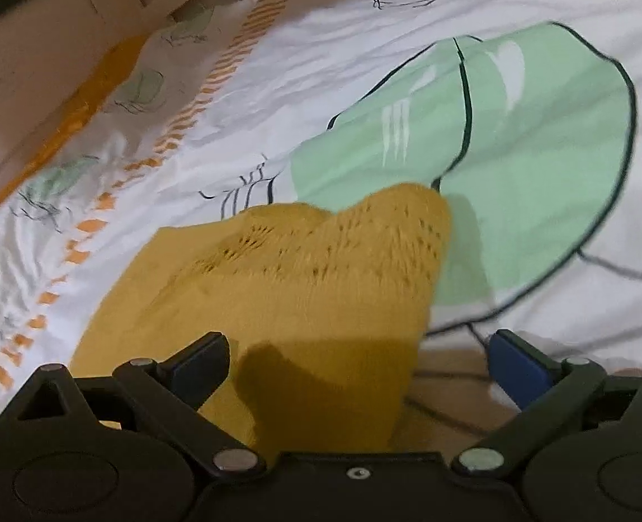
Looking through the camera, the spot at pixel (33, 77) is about 29.9 inches away.
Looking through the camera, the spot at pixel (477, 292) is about 5.8 inches away.
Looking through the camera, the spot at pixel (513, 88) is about 8.3 inches away.
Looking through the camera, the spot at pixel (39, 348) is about 12.5 inches away.
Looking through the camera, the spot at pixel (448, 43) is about 10.7 inches away.
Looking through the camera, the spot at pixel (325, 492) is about 2.1 inches away.
